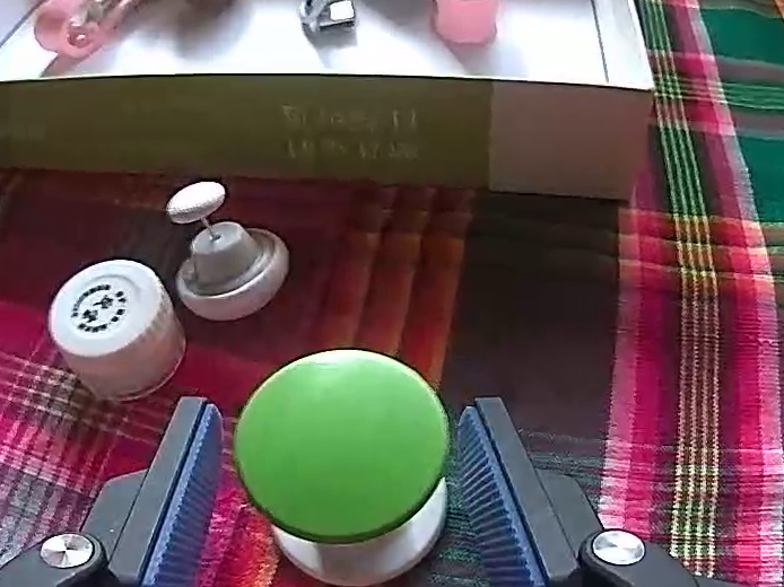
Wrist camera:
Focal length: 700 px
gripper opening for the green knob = 0.03 meters.
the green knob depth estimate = 0.10 meters.
